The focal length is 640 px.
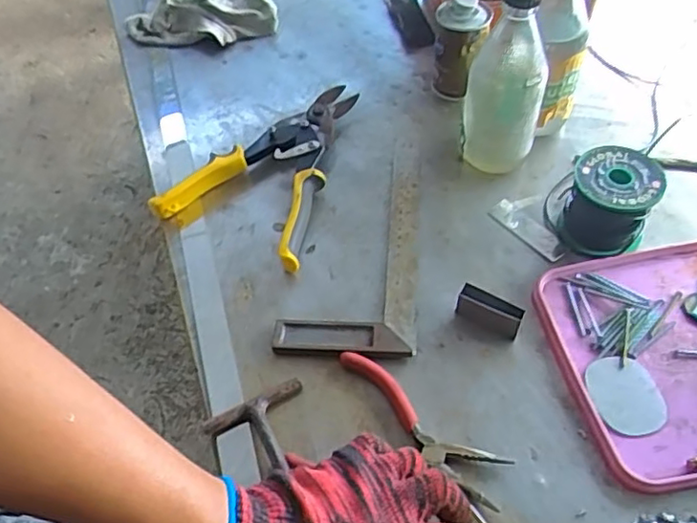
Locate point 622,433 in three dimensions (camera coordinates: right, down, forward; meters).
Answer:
(0.195, 0.122, 0.454)

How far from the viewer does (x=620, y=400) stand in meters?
0.467

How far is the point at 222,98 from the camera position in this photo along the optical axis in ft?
2.330

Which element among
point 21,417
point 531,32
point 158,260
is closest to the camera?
point 21,417

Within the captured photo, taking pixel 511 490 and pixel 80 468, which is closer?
pixel 80 468

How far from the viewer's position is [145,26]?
2.556 ft

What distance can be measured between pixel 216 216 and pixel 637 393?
388 millimetres

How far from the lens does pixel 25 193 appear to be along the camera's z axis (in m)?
1.726

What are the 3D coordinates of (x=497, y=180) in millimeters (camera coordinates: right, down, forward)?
(146, -79, 624)

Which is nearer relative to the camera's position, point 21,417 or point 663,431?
point 21,417

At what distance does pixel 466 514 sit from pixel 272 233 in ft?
0.998

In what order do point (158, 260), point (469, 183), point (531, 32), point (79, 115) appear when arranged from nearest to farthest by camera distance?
1. point (531, 32)
2. point (469, 183)
3. point (158, 260)
4. point (79, 115)

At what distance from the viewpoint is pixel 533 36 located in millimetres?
533

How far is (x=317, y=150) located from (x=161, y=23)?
0.994 ft

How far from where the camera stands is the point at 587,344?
19.65 inches

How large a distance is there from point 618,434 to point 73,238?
57.29 inches

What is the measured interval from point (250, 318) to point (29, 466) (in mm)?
248

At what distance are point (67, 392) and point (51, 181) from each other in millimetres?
1603

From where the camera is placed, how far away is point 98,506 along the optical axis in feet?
1.041

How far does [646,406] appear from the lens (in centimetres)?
46.6

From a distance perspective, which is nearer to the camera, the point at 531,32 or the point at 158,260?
the point at 531,32

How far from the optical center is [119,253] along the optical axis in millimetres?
1559

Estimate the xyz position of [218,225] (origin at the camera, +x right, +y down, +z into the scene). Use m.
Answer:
(-0.122, -0.034, 0.595)
